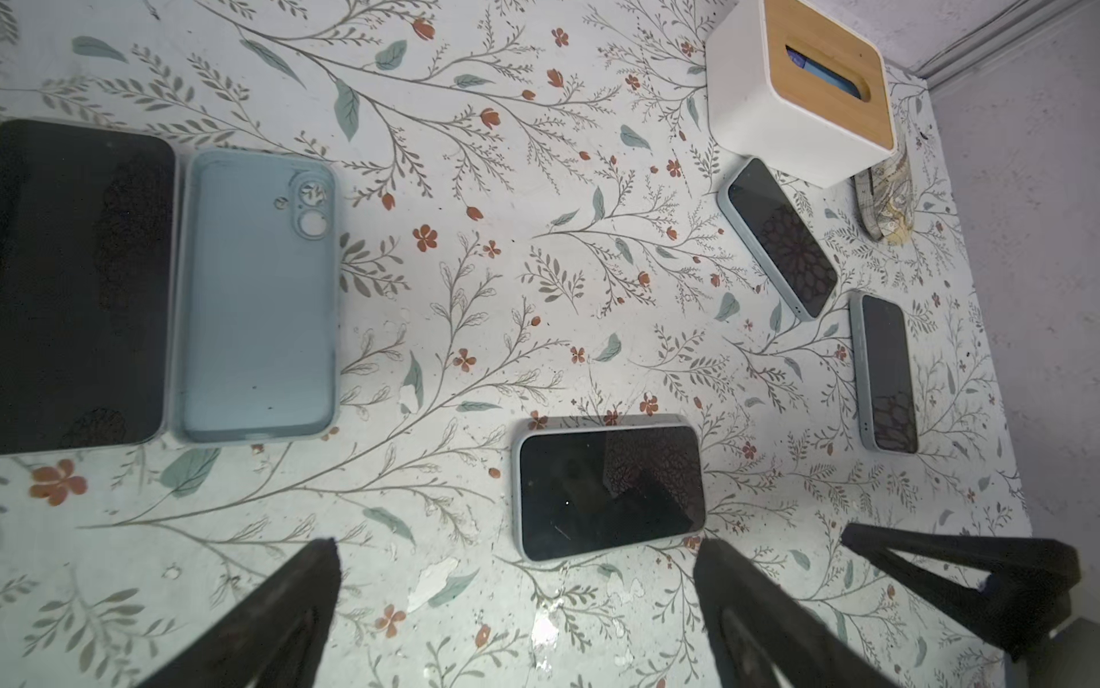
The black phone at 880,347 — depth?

approx. 385 millimeters

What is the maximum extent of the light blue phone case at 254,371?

approx. 154 millimeters

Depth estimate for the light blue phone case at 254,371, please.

approx. 206 millimeters

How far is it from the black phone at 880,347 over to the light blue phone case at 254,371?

approx. 533 millimeters

